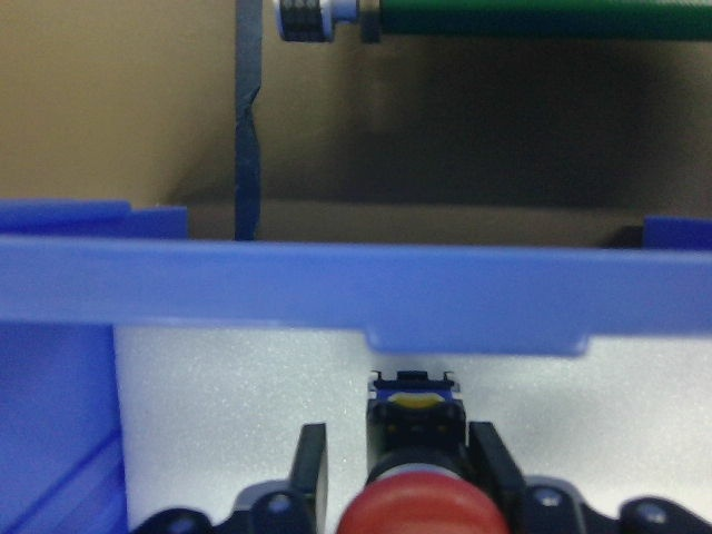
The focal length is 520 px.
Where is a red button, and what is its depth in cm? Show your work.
Location: (408, 503)
Endpoints: (350, 503), (493, 503)
Apparent size = 493 − 350 = 143 px
Real size ≈ 3.2 cm
Distance = focal length × real size ÷ apparent size = 520 × 3.2 ÷ 143 = 11.6 cm
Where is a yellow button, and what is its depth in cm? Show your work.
Location: (414, 401)
Endpoints: (389, 400), (443, 400)
Apparent size = 443 − 389 = 54 px
Real size ≈ 1.6 cm
Distance = focal length × real size ÷ apparent size = 520 × 1.6 ÷ 54 = 15.4 cm
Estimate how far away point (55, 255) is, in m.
0.070
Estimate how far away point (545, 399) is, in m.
0.187
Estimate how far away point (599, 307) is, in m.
0.069
